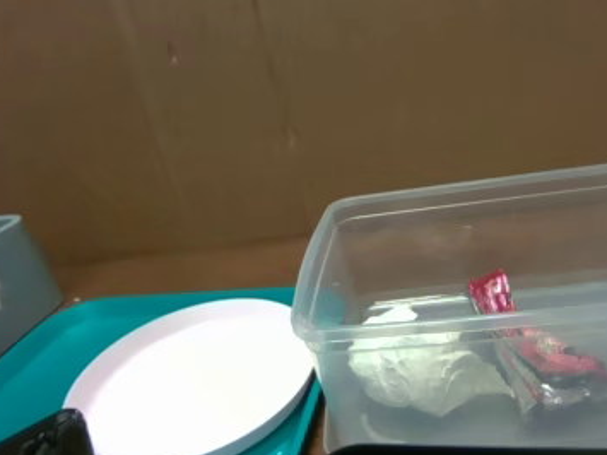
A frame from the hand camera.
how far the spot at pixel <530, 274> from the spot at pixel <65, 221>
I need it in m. ~0.555 m.
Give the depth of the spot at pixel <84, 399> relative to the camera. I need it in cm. ~41.4 cm.
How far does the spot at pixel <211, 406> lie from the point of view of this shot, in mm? ~395 mm.
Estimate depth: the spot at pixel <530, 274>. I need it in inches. ~17.3 in.
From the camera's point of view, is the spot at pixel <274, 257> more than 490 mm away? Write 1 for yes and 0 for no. 1
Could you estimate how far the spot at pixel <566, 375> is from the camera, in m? ~0.269 m.
